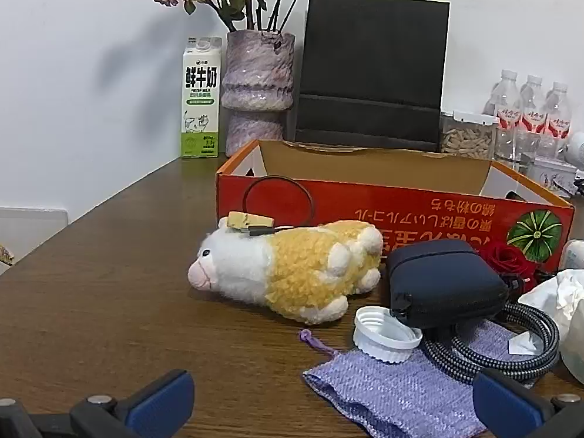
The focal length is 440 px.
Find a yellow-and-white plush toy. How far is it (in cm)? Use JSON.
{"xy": [303, 272], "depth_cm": 26.3}
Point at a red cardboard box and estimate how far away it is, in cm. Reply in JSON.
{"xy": [414, 195], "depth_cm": 35.9}
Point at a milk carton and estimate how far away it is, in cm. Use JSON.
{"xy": [202, 54], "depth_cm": 72.3}
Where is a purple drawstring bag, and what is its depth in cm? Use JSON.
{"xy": [420, 413], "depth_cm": 20.2}
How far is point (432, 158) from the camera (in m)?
0.57
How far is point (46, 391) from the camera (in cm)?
19.7
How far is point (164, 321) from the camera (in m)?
0.28
